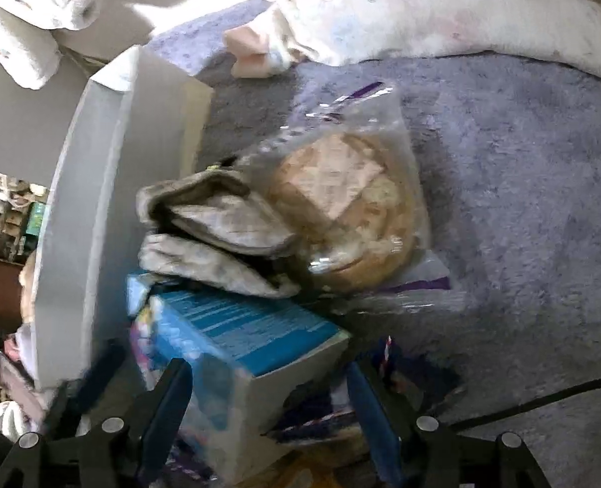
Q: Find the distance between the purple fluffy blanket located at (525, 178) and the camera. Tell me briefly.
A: About 13.1cm.
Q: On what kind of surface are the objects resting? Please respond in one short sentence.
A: The objects are resting on a soft, greyish-purple fabric surface.
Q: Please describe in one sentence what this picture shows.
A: The picture shows a clear plastic bag containing round, flat, brownish items beside a folded grey cloth item and a blue and white box, with a white open container to the left and dark gripper fingers in the foreground.
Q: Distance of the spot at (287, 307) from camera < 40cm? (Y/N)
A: Y.
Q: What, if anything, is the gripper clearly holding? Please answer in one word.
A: Nothing
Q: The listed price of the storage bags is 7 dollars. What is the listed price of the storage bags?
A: 7 dollars
